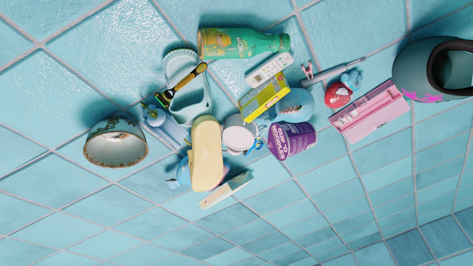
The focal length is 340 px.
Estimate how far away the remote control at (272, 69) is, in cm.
87.6
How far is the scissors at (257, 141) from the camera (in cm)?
110.7
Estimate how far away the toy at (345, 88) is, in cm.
99.1
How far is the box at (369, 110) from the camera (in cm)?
113.2
